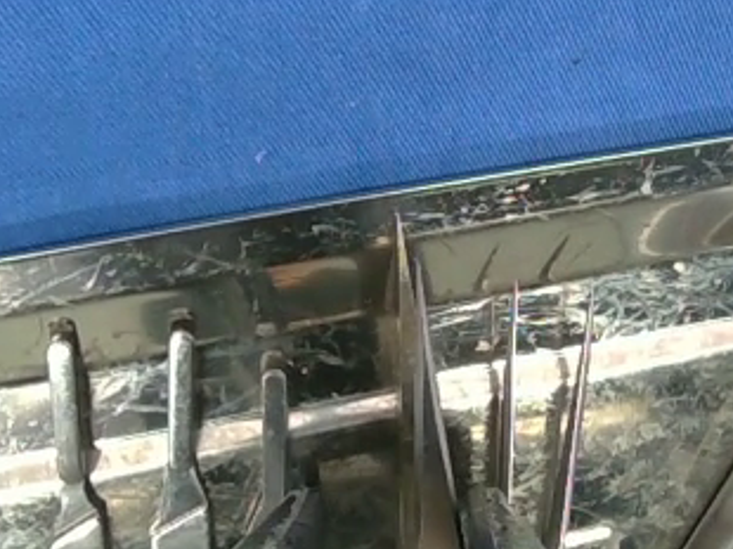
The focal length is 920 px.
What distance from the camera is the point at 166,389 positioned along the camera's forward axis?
14.3 cm

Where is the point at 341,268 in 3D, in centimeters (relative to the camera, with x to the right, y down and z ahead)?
(-0.3, -0.1, 13.8)

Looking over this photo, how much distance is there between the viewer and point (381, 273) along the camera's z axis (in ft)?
0.459

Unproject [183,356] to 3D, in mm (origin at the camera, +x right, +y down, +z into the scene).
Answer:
(-27, 12, 141)

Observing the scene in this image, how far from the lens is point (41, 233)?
0.131 metres

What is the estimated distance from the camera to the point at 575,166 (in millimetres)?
136

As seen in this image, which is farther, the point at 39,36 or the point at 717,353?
the point at 717,353

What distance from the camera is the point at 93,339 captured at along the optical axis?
13.8 cm

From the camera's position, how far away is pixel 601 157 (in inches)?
5.35

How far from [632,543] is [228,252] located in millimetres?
91

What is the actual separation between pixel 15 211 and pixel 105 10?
0.030 meters

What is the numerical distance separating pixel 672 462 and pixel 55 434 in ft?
0.340

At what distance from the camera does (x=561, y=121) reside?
135 millimetres

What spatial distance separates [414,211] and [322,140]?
0.66 inches

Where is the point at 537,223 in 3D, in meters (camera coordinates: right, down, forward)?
(0.026, -0.008, 0.140)

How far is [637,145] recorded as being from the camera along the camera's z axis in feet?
0.452

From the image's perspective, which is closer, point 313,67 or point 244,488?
point 313,67

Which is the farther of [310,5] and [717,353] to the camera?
[717,353]

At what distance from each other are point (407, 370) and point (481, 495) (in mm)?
23

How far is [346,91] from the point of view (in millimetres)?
130
